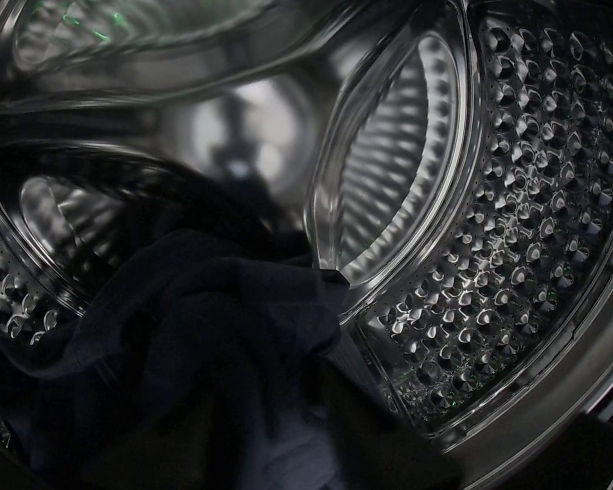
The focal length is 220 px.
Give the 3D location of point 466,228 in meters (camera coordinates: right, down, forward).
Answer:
(0.196, -0.019, 0.247)

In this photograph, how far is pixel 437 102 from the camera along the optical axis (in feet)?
0.686

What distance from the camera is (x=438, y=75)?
0.186 metres

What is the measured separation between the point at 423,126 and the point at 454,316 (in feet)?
0.690

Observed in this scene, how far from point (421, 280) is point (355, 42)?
258 millimetres

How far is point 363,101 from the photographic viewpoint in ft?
0.455

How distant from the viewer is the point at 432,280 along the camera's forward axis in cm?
26.2

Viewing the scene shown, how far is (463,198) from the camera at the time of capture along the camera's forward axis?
247 mm

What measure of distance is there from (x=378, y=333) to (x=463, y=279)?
121 millimetres

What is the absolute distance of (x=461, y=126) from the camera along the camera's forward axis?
8.86 inches

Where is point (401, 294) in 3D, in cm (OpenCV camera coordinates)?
(12.2, 6.2, 27.4)

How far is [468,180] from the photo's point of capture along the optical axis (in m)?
0.240

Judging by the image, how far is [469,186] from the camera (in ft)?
0.789

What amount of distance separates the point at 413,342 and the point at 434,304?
5.2 cm

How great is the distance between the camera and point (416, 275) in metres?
0.276

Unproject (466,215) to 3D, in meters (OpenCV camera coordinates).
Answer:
(0.197, -0.035, 0.247)
